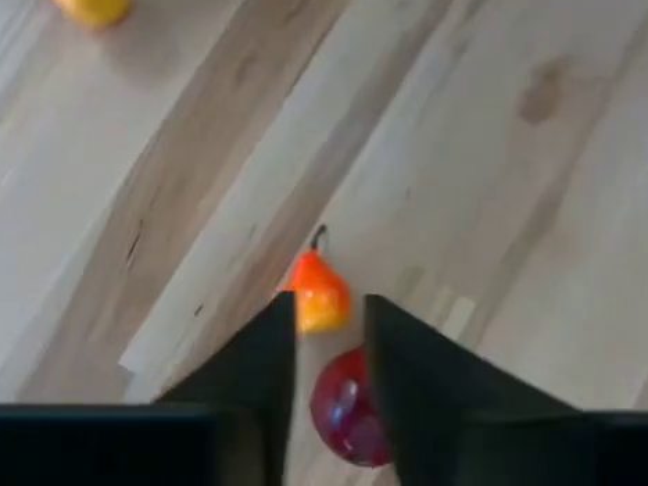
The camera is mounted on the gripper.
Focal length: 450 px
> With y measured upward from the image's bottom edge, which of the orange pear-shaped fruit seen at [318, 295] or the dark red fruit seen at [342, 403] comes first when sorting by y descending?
the orange pear-shaped fruit
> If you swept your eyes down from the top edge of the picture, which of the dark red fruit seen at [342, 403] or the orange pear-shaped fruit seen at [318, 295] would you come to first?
the orange pear-shaped fruit
